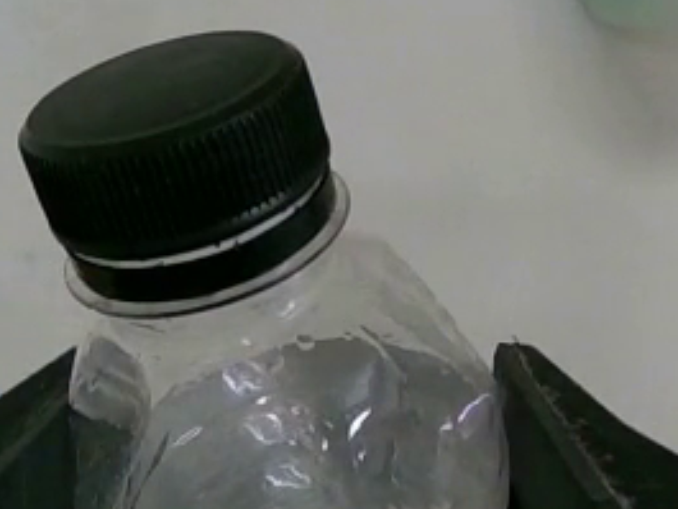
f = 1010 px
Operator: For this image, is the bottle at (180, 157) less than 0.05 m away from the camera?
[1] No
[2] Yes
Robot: 1
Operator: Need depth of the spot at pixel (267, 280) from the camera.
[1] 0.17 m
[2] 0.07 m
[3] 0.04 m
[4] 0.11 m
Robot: 4
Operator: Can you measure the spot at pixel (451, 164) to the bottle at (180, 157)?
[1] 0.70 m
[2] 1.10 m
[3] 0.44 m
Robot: 3
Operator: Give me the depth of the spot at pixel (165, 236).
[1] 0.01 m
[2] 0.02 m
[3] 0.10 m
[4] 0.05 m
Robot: 3
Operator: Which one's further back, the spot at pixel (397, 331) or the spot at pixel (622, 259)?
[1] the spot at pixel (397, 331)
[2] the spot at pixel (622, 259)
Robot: 2
